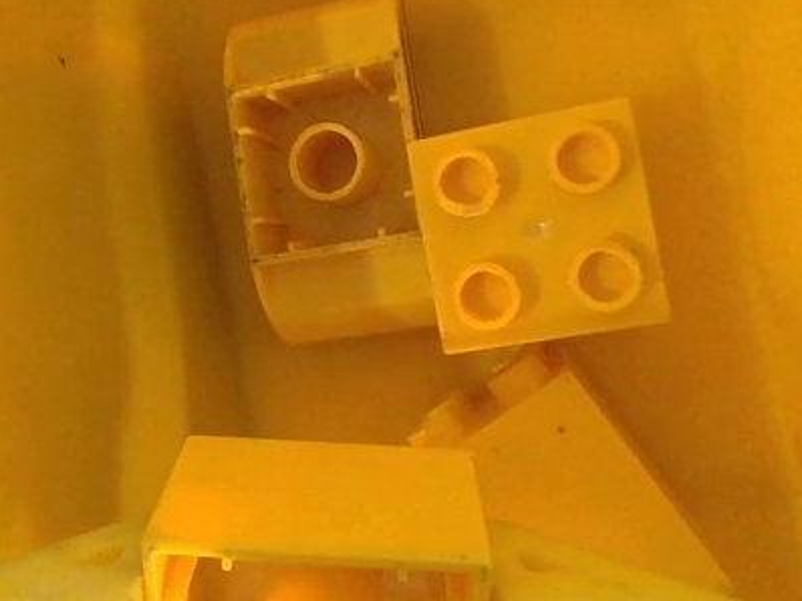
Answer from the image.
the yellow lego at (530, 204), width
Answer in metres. Looks like 0.030m.
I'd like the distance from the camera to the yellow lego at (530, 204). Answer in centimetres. Depth: 11.0cm.
